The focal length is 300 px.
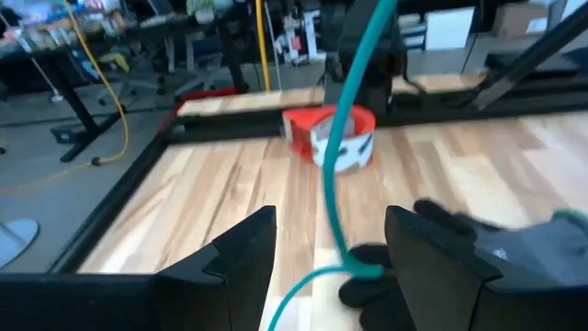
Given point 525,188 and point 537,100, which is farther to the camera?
point 537,100

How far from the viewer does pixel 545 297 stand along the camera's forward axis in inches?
1.67

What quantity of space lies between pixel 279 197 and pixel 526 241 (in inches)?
10.22

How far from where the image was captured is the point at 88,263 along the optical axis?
34.4cm

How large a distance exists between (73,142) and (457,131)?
2.955 m

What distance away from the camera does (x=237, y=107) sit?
2.007 ft

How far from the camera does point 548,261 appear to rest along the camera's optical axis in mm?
249

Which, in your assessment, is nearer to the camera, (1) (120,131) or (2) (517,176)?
(2) (517,176)

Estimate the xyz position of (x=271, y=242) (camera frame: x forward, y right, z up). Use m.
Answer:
(0.094, -0.008, -0.023)

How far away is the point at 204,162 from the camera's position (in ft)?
1.552

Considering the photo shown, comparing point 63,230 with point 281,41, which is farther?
point 281,41

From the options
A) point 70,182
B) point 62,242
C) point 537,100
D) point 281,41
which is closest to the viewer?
point 537,100

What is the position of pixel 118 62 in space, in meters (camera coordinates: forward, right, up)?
(2.769, -1.670, 0.991)

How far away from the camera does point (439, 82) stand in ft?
1.828

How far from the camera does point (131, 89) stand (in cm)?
312.9

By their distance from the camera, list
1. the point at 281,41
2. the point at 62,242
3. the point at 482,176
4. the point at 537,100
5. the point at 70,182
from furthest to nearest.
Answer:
the point at 281,41
the point at 70,182
the point at 62,242
the point at 537,100
the point at 482,176

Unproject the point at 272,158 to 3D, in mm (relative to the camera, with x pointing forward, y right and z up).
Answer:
(453, -37, 15)

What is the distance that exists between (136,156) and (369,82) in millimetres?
2144

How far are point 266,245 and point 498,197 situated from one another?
33.4cm

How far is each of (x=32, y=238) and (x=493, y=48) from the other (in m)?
3.630

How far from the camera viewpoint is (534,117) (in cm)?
43.3

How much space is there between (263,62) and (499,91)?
578mm

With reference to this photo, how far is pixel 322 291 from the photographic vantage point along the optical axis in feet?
0.902
